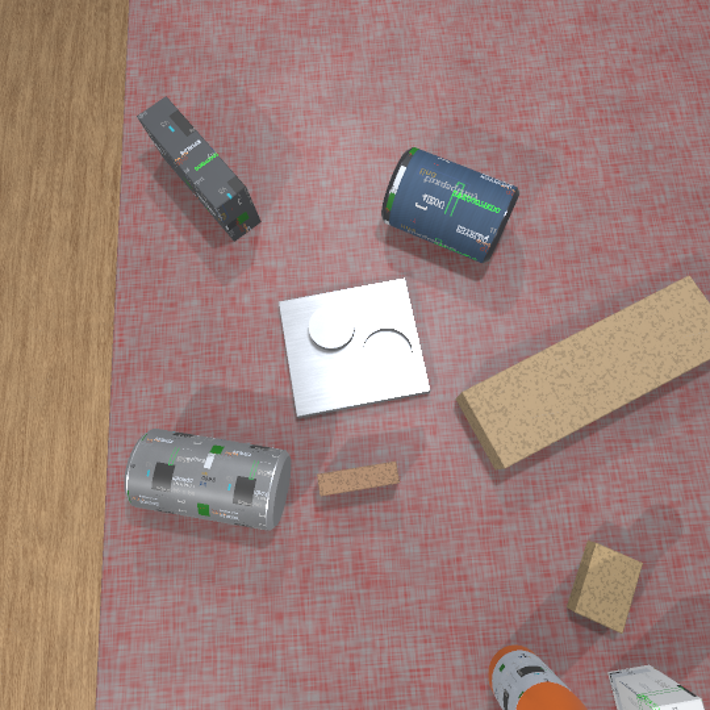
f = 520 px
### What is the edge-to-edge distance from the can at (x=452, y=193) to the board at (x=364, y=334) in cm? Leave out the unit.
4.0

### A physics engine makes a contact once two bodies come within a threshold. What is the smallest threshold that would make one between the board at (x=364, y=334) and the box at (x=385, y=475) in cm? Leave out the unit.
5.4

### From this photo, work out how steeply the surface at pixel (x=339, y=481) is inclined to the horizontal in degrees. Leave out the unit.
0

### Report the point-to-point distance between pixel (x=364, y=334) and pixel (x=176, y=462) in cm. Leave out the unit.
19.7

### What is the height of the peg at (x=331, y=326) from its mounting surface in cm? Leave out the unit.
1.0

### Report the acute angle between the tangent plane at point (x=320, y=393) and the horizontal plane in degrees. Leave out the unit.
0

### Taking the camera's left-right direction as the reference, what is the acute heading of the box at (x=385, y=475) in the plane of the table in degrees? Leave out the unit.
9

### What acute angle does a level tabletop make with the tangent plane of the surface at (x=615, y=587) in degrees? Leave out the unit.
0

